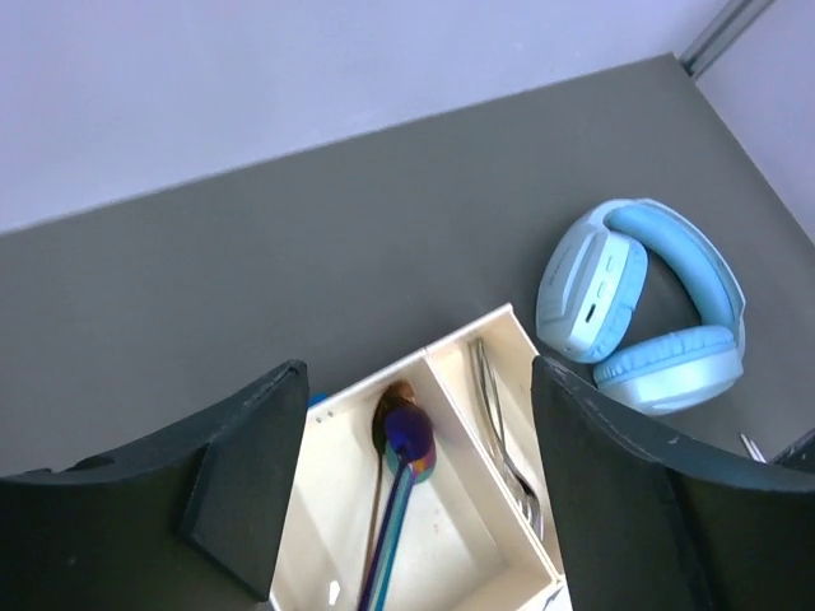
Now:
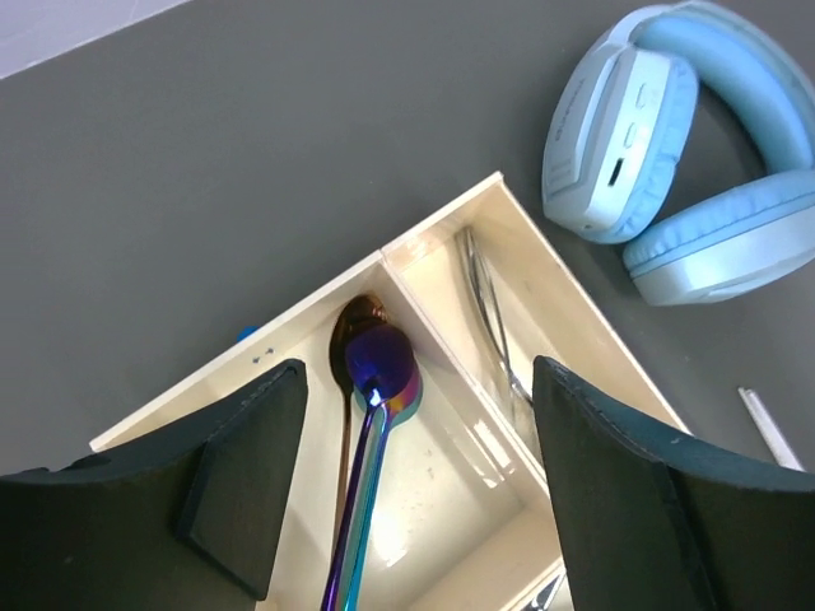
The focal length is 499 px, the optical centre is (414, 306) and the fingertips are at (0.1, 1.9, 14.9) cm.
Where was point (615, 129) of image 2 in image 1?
[591, 284]
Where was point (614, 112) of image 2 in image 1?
[591, 272]
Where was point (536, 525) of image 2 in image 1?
[516, 580]
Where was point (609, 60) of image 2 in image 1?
[588, 236]
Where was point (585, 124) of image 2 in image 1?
[570, 277]
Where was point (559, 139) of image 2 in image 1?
[551, 284]
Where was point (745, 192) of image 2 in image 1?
[678, 336]
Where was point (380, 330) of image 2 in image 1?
[408, 409]
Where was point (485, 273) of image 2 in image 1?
[490, 375]
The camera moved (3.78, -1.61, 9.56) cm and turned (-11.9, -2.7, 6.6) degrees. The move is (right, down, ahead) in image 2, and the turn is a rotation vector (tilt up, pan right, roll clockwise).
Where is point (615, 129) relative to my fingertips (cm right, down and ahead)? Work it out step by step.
Same point in image 1: (591, 284)
Lens distortion: small, but the shift is too small to rely on once the turn is undone
Depth by eye ~ 25.2 cm
Right of the camera ~ 10.3 cm
Down from the camera ~ -9.0 cm
Offset = (right, down, depth) - fingertips = (10.3, -9.0, 25.2) - (0.1, 1.9, 14.9) = (10.2, -10.9, 10.3) cm
Would closing now pinch that exact spot? no
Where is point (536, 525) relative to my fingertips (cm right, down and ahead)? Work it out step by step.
Same point in image 1: (516, 580)
Lens distortion: small
With the camera's turn undone = (516, 580) rotated by (11.9, 2.7, -6.6) degrees = (554, 446)
Disparity in y = 446 - 525 = -79 px
Pixels from centre = 446 - 306 = 140 px
Depth = (focal length * move down - pixels from centre * move ahead) / disparity = (499 * (-1.61) - 140 * 9.56) / (-79) = (-803.39 - 1338.4) / (-79) = -2141.79 / (-79) = 27.1 cm
Right of the camera = (x - centre x) * depth / focal length = (536 - 414) * 27.1 / 499 = 6.6 cm
Down from the camera = (y - centre y) * depth / focal length = (525 - 306) * 27.1 / 499 = 11.9 cm
Offset = (right, down, depth) - fingertips = (6.6, 11.9, 27.1) - (0.1, 1.9, 14.9) = (6.5, 10.0, 12.2) cm
Would closing now pinch that exact spot? no
